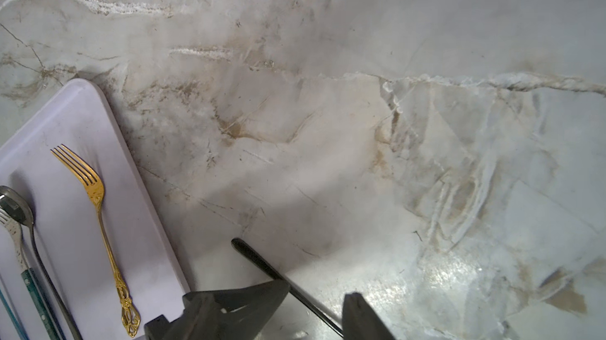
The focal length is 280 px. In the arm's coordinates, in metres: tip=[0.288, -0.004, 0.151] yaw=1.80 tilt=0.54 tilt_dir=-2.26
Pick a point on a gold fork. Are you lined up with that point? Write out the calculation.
Gold fork: at (71, 160)
Going straight down, the gripper lands at: (340, 210)
Gap right in the picture ≈ -0.297 m
Gap up in the picture ≈ 0.029 m
Picture right, in the arm's axes = (cos(yaw), sin(yaw)) = (cos(1.80), sin(1.80)) = (-0.227, 0.974)
Picture up, in the arm's axes = (-sin(yaw), cos(yaw)) = (-0.974, -0.227)
Move = gap right × picture right + gap up × picture up = -0.297 × (-0.227, 0.974) + 0.029 × (-0.974, -0.227) = (0.039, -0.296) m
Goal = tip + move = (0.288, -0.004) + (0.039, -0.296) = (0.327, -0.300) m
Distance to move = √(0.039² + (-0.296)²) = 0.299 m
Lined up (within 0.02 m)? 0.299 ≥ 0.02, so no
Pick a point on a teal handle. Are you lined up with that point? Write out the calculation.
Teal handle: at (41, 303)
Going straight down, the gripper lands at: (340, 210)
Gap right in the picture ≈ -0.354 m
Gap up in the picture ≈ -0.135 m
Picture right, in the arm's axes = (cos(yaw), sin(yaw)) = (cos(1.80), sin(1.80)) = (-0.227, 0.974)
Picture up, in the arm's axes = (-sin(yaw), cos(yaw)) = (-0.974, -0.227)
Move = gap right × picture right + gap up × picture up = -0.354 × (-0.227, 0.974) + (-0.135) × (-0.974, -0.227) = (0.212, -0.314) m
Goal = tip + move = (0.288, -0.004) + (0.212, -0.314) = (0.500, -0.318) m
Distance to move = √(0.212² + (-0.314)²) = 0.379 m
Lined up (within 0.02 m)? 0.379 ≥ 0.02, so no
